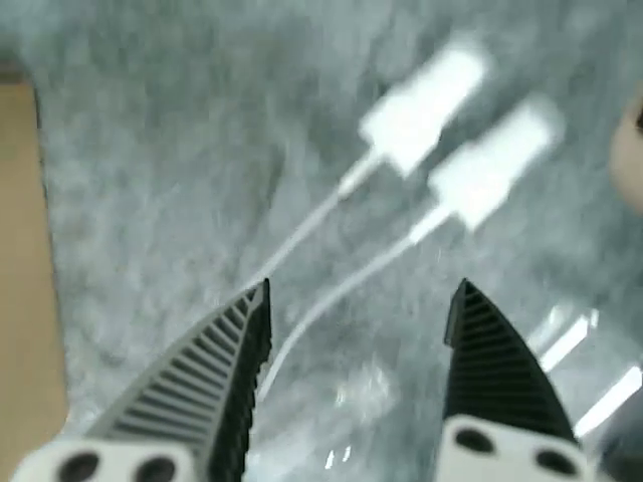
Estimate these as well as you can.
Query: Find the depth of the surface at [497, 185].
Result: Approximately 16.0 centimeters.
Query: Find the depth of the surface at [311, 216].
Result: Approximately 17.0 centimeters.
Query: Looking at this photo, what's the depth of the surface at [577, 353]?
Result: Approximately 18.6 centimeters.
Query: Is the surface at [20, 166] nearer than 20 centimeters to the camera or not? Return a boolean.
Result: True
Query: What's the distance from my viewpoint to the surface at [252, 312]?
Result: Approximately 11.5 centimeters.
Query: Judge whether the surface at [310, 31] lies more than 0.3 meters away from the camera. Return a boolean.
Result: False
